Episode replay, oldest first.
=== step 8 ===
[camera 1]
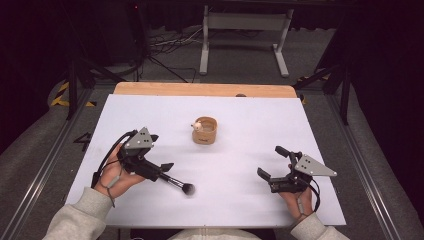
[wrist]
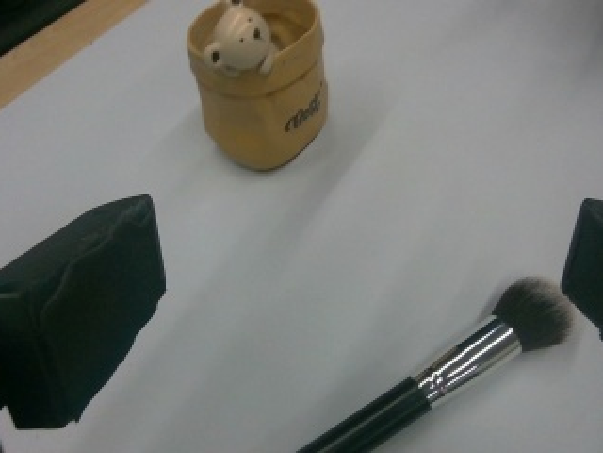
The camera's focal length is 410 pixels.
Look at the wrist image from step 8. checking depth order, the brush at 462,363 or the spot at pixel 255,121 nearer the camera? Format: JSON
{"estimate": "brush at 462,363"}
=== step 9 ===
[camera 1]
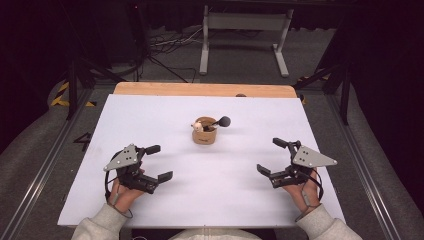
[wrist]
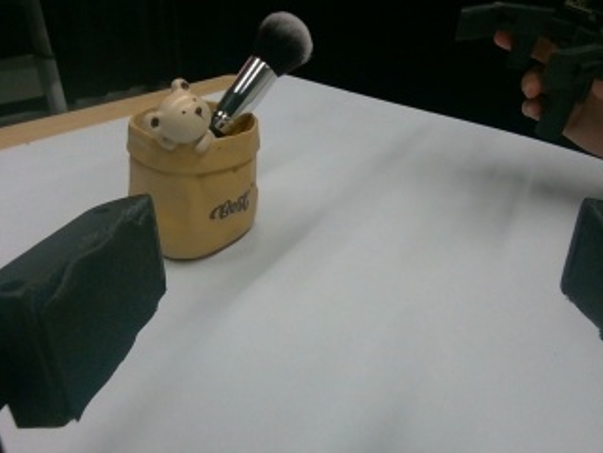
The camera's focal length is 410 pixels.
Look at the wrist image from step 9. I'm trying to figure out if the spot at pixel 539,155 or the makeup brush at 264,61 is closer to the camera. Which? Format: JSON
{"estimate": "makeup brush at 264,61"}
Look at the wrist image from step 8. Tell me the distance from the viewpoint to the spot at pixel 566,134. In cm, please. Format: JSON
{"estimate_cm": 26}
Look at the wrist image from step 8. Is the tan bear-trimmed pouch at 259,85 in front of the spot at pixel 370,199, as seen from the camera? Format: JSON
{"estimate": true}
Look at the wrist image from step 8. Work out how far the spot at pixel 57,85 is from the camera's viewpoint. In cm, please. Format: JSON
{"estimate_cm": 35}
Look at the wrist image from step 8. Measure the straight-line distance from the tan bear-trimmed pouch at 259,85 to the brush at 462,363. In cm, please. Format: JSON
{"estimate_cm": 17}
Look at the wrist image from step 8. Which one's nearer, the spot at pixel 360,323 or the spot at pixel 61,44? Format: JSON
{"estimate": "spot at pixel 360,323"}
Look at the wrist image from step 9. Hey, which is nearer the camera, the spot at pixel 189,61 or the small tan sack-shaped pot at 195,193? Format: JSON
{"estimate": "small tan sack-shaped pot at 195,193"}
